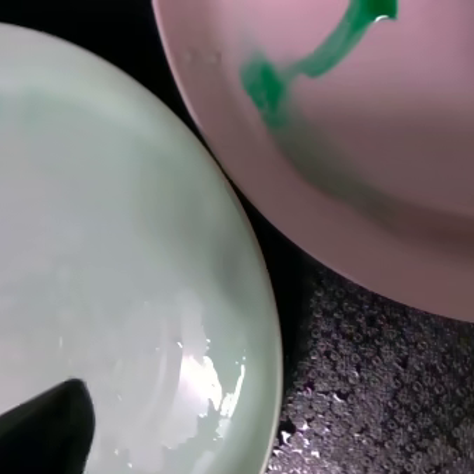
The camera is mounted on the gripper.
**Before approaching the plate @ column 63, row 264, how far must I move horizontally and vertically to be lined up?
A. 8.4 cm to the right and 0.2 cm up B. 8.4 cm to the left and 0.2 cm up**
B.

**What's the approach distance from the fingertips to the plate @ column 63, row 264?
A. 6.7 cm B. 12.2 cm**
A.

